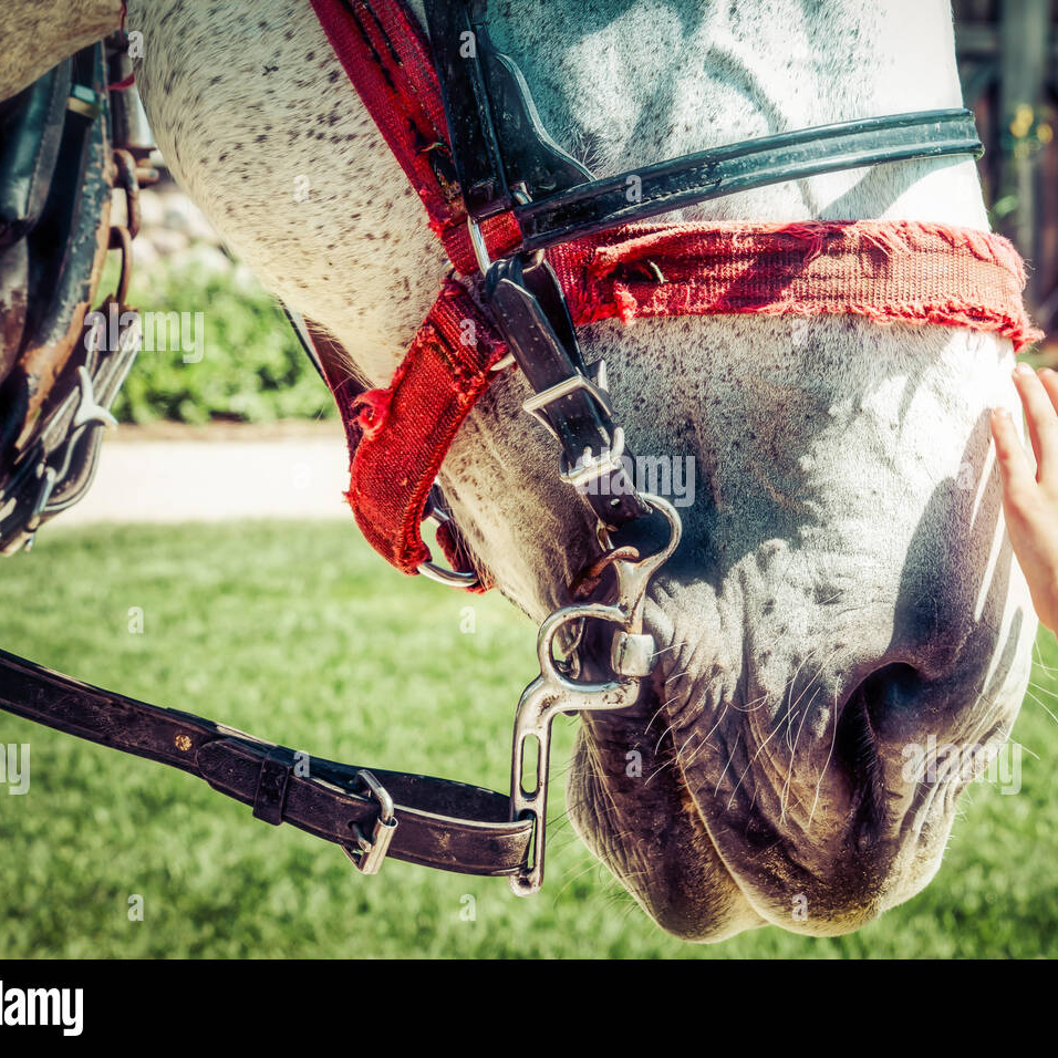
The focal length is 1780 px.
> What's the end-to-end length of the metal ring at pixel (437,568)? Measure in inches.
2.2in.
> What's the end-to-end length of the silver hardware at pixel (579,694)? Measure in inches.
7.5in.
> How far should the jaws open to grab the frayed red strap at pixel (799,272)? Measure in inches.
1.6in.
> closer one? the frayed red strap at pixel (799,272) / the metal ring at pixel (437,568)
The frayed red strap.
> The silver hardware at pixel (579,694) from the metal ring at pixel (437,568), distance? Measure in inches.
6.3in.
